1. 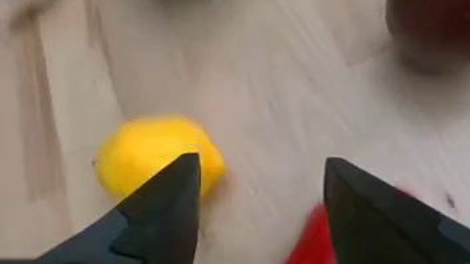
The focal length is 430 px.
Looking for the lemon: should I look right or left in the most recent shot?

left

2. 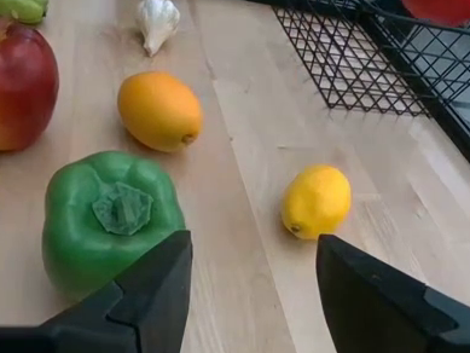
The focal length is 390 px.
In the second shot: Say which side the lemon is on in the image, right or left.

right

